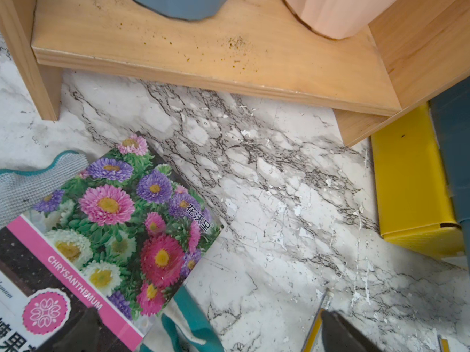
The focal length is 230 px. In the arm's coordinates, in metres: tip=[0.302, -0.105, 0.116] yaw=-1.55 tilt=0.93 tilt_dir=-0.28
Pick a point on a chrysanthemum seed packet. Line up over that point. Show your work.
Chrysanthemum seed packet: at (73, 251)
Going straight down, the gripper lands at: (164, 311)
Error right in the image ≈ -0.065 m
Error up in the image ≈ 0.035 m
Image right, in the arm's axes = (cos(yaw), sin(yaw)) = (cos(-1.55), sin(-1.55)) = (0.021, -1.000)
Image up, in the arm's axes = (-sin(yaw), cos(yaw)) = (1.000, 0.021)
Move = error right × image right + error up × image up = -0.065 × (0.021, -1.000) + 0.035 × (1.000, 0.021) = (0.034, 0.066) m
Target = tip + move = (0.302, -0.105) + (0.034, 0.066) = (0.336, -0.039) m
Distance to move = √(0.034² + 0.066²) = 0.074 m
Lined up before the move (within 0.02 m)? 0.074 ≥ 0.02, so no
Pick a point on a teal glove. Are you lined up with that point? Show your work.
Teal glove: at (196, 324)
Going straight down, the gripper lands at: (164, 311)
Error right in the image ≈ 0.025 m
Error up in the image ≈ -0.009 m
Image right, in the arm's axes = (cos(yaw), sin(yaw)) = (cos(-1.55), sin(-1.55)) = (0.021, -1.000)
Image up, in the arm's axes = (-sin(yaw), cos(yaw)) = (1.000, 0.021)
Move = error right × image right + error up × image up = 0.025 × (0.021, -1.000) + (-0.009) × (1.000, 0.021) = (-0.008, -0.025) m
Target = tip + move = (0.302, -0.105) + (-0.008, -0.025) = (0.294, -0.130) m
Distance to move = √((-0.008)² + (-0.025)²) = 0.026 m
Lined up (within 0.02 m)? 0.026 ≥ 0.02, so no
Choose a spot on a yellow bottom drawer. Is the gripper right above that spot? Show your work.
Yellow bottom drawer: at (409, 186)
Going straight down, the gripper lands at: (164, 311)
Error right in the image ≈ 0.261 m
Error up in the image ≈ 0.117 m
Image right, in the arm's axes = (cos(yaw), sin(yaw)) = (cos(-1.55), sin(-1.55)) = (0.021, -1.000)
Image up, in the arm's axes = (-sin(yaw), cos(yaw)) = (1.000, 0.021)
Move = error right × image right + error up × image up = 0.261 × (0.021, -1.000) + 0.117 × (1.000, 0.021) = (0.122, -0.259) m
Target = tip + move = (0.302, -0.105) + (0.122, -0.259) = (0.424, -0.364) m
Distance to move = √(0.122² + (-0.259)²) = 0.286 m
Lined up (within 0.02 m)? 0.286 ≥ 0.02, so no
